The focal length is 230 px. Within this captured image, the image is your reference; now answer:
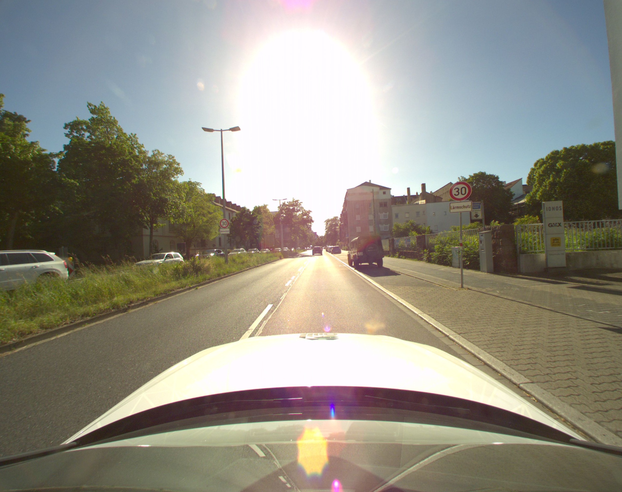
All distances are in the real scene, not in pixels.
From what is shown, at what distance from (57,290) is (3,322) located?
6.09ft

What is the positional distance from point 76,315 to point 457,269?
43.5 ft

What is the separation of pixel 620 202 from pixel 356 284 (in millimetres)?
10593

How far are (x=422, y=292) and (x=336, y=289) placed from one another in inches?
109

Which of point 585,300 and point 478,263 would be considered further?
point 478,263

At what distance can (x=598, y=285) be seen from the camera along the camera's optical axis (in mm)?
6138

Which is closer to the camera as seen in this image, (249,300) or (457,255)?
(249,300)

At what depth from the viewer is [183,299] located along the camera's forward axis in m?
7.04

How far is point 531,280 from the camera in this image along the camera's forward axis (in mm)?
7328

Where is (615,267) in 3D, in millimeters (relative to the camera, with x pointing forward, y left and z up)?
(8302, -10696, -816)

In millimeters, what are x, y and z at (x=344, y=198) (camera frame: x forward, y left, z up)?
(73044, -9106, 14228)

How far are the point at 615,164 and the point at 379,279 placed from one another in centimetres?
1000

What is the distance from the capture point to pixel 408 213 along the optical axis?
74409 millimetres

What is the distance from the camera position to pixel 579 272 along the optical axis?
8181 mm

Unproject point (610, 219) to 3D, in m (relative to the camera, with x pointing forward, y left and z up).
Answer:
(8.91, -11.31, 0.94)

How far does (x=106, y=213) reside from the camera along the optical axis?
2487 centimetres

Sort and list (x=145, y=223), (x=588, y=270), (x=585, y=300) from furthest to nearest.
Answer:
1. (x=145, y=223)
2. (x=588, y=270)
3. (x=585, y=300)

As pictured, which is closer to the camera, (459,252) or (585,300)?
(585,300)

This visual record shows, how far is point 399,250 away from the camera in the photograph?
21.3m

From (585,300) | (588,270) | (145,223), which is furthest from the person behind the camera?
(145,223)

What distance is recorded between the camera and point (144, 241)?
3806 cm

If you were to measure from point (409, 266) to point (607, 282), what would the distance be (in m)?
7.67

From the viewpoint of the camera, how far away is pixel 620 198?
893cm
